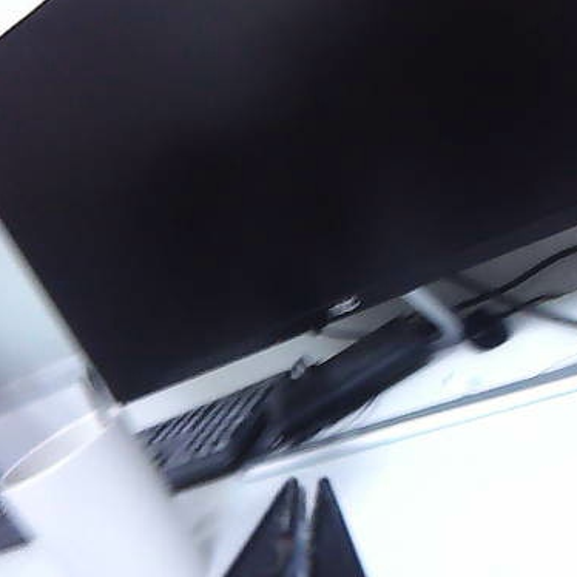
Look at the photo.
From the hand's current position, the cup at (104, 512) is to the left.
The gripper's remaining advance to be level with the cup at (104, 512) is 20.0 cm.
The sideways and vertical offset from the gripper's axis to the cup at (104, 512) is 15.6 cm to the left and 28.7 cm down.
